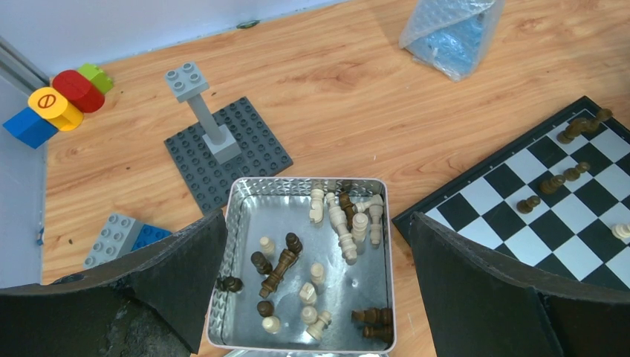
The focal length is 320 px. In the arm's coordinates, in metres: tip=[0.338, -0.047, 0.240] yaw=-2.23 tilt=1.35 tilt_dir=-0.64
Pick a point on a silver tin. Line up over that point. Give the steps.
Silver tin: pixel (270, 200)
Going straight down, the gripper lands at: (333, 289)
Gap right in the picture: about -0.077 m
Gap up in the picture: about 0.104 m
Picture right, in the arm's axes = (cos(yaw), sin(yaw)) = (cos(-2.23), sin(-2.23)) = (-0.612, -0.790)
Picture up, in the arm's axes = (-sin(yaw), cos(yaw)) = (0.790, -0.612)
Move = gap right * picture right + gap up * picture up = -0.077 * (-0.612, -0.790) + 0.104 * (0.790, -0.612) = (0.129, -0.003) m
Target = tip + move = (0.338, -0.047) + (0.129, -0.003) = (0.467, -0.050) m
Length of the move = sqrt(0.129^2 + (-0.003)^2) = 0.129 m
Lined up before the move (within 0.02 m)? 0.129 >= 0.02, so no
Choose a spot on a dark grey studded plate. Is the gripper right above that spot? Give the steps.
Dark grey studded plate: pixel (263, 159)
Going straight down, the gripper lands at: (333, 289)
Gap right in the picture: about -0.088 m
Gap up in the picture: about 0.157 m
Picture right, in the arm's axes = (cos(yaw), sin(yaw)) = (cos(-2.23), sin(-2.23)) = (-0.612, -0.790)
Picture up, in the arm's axes = (-sin(yaw), cos(yaw)) = (0.790, -0.612)
Move = gap right * picture right + gap up * picture up = -0.088 * (-0.612, -0.790) + 0.157 * (0.790, -0.612) = (0.178, -0.027) m
Target = tip + move = (0.338, -0.047) + (0.178, -0.027) = (0.516, -0.074) m
Length of the move = sqrt(0.178^2 + (-0.027)^2) = 0.180 m
Lined up (within 0.02 m)? 0.180 >= 0.02, so no
